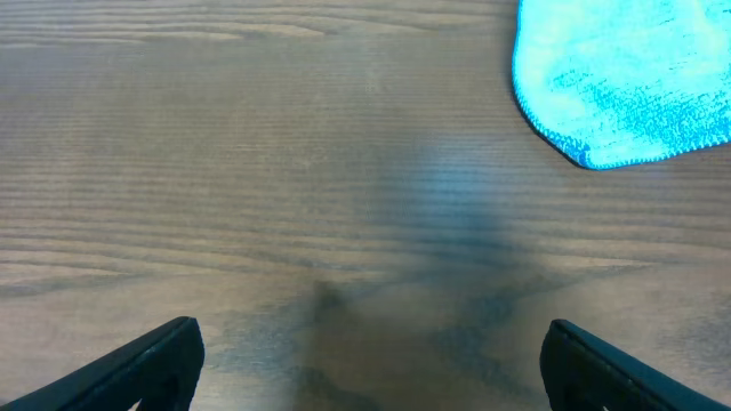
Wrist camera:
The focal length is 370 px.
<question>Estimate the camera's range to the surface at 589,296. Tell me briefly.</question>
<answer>From the viewpoint of this photo, the surface at 589,296 is 6.9 inches away.</answer>
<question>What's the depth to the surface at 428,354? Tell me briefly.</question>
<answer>From where the picture was taken, the surface at 428,354 is about 6.6 inches away.</answer>
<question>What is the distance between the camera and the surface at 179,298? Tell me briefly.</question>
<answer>The camera is separated from the surface at 179,298 by 7.2 inches.</answer>
